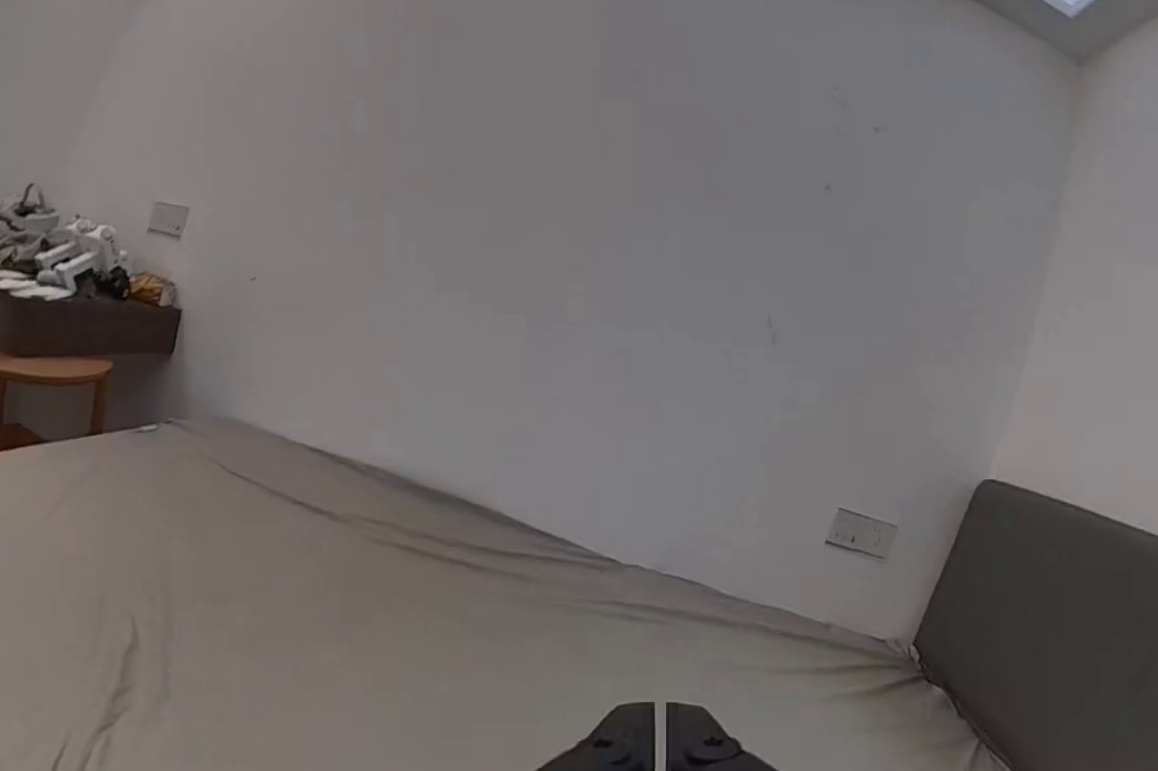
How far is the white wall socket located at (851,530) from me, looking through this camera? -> Approx. 1430 mm
